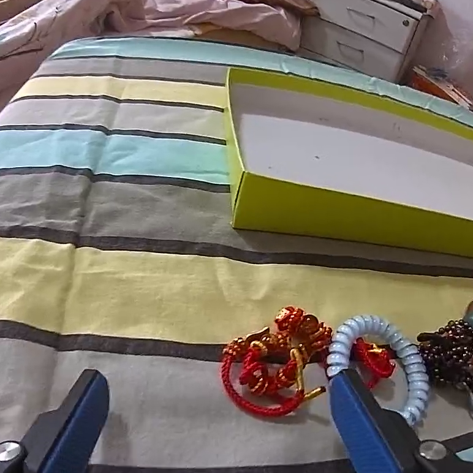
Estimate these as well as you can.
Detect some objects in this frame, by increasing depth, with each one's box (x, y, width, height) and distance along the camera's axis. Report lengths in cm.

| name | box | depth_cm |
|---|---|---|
| light blue coiled bracelet | [327, 315, 102, 112] | 13.6 |
| red string bracelet | [220, 306, 175, 112] | 15.2 |

